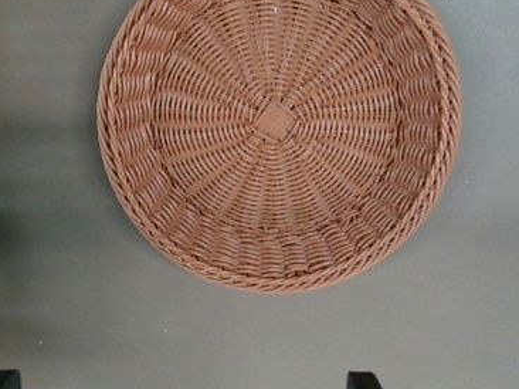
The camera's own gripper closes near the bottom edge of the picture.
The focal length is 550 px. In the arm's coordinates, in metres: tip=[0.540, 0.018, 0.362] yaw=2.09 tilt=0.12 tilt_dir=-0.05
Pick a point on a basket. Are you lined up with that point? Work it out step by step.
Basket: pixel (277, 110)
Spot straight below the gripper: (238, 158)
Gap right in the picture ≈ 0.035 m
Gap up in the picture ≈ 0.043 m
Picture right, in the arm's axes = (cos(yaw), sin(yaw)) = (cos(2.09), sin(2.09)) = (-0.496, 0.868)
Picture up, in the arm's axes = (-sin(yaw), cos(yaw)) = (-0.868, -0.496)
Move = gap right * picture right + gap up * picture up = 0.035 * (-0.496, 0.868) + 0.043 * (-0.868, -0.496) = (-0.055, 0.009) m
New position = tip + move = (0.540, 0.018) + (-0.055, 0.009) = (0.485, 0.027) m
Length of the move = sqrt((-0.055)^2 + 0.009^2) = 0.056 m
Lined up (within 0.02 m)? 0.056 >= 0.02, so no
